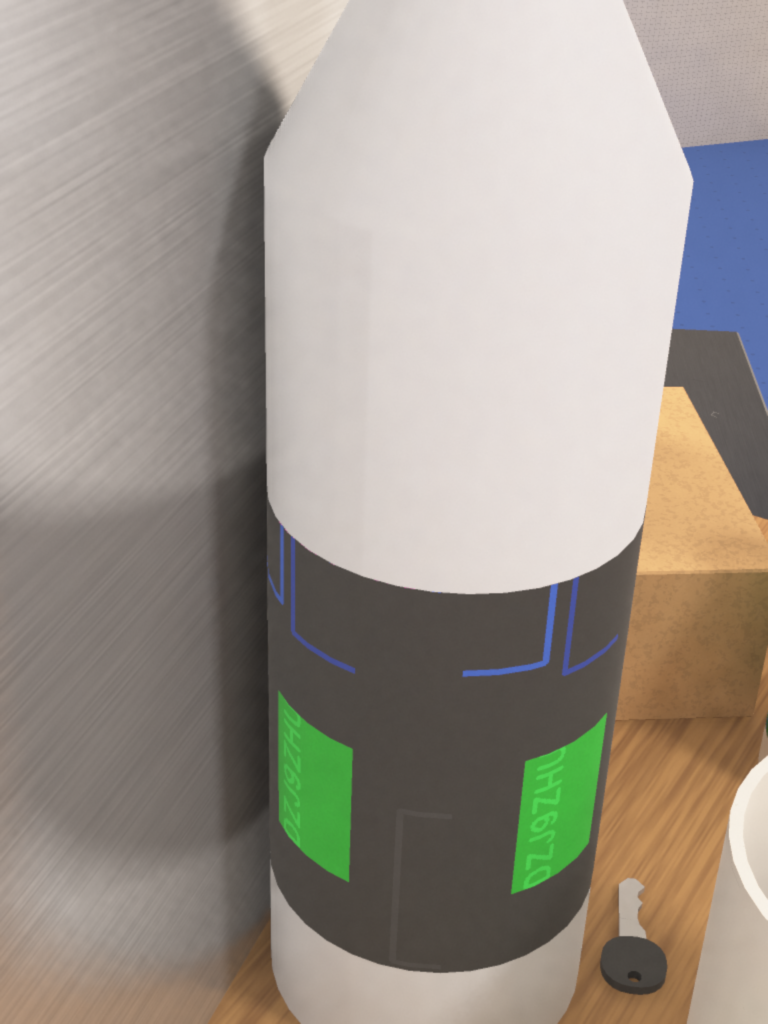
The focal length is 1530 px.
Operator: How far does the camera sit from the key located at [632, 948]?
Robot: About 44 centimeters from the camera.
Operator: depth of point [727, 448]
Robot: Roughly 69 centimeters.
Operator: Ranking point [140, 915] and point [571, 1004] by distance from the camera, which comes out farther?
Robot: Point [571, 1004] is further away.
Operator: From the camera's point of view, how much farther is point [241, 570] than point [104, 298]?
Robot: 9 centimeters more distance.
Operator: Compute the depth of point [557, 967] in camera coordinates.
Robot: I'd estimate 40 centimeters.
